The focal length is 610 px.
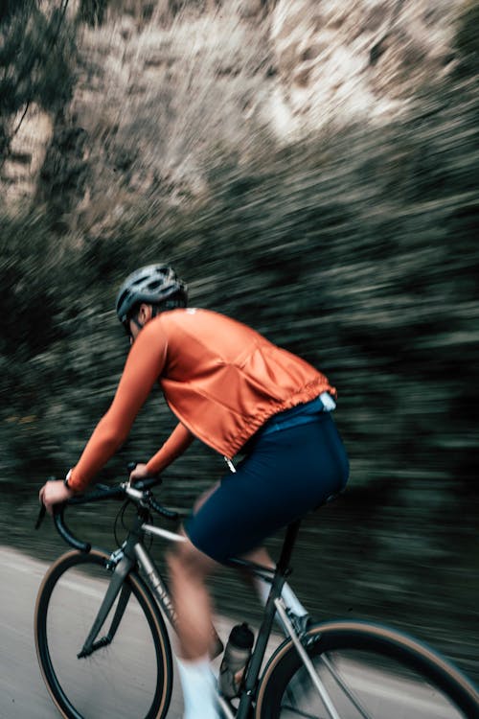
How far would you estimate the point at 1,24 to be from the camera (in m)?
10.6

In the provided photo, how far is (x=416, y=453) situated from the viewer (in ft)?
10.7

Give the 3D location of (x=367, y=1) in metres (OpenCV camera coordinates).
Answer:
(1.77, -4.96, 8.46)

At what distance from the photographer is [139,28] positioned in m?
11.0

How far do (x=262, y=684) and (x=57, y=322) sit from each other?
5.43m

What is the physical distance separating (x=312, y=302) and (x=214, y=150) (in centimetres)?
386

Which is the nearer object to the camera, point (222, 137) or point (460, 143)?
point (460, 143)

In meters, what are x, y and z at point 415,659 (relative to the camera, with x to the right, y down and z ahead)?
(0.51, 0.87, 1.77)

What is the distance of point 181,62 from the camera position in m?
10.7

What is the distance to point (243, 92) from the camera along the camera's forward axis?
9.62m

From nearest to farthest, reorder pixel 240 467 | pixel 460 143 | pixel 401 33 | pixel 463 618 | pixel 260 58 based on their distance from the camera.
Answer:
pixel 240 467 < pixel 463 618 < pixel 460 143 < pixel 401 33 < pixel 260 58

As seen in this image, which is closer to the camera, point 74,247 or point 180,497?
point 180,497

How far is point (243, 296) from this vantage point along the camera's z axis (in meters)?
4.58

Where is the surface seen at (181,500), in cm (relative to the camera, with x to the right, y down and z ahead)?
(-40, 97, 419)

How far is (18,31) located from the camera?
34.0 ft

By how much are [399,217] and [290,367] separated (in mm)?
2223

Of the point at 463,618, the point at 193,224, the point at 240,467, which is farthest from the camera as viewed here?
the point at 193,224

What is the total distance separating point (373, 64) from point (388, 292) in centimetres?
576

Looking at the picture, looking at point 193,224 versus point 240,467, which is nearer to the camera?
point 240,467

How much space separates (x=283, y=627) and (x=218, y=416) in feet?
2.46

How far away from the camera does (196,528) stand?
206 centimetres

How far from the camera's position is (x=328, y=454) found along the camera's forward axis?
2.02 m

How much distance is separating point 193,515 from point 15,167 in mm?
11212
